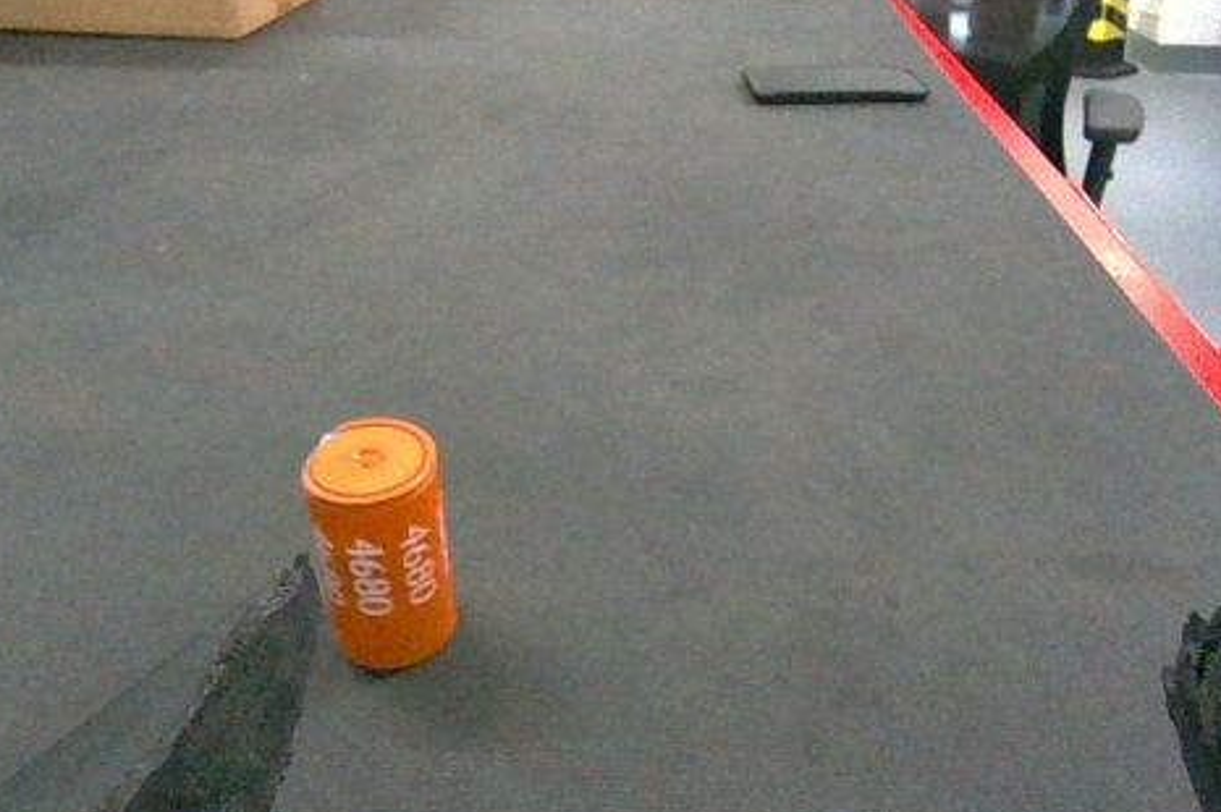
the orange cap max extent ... 9.1 cm
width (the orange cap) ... 4.3 cm
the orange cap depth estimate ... 34.3 cm
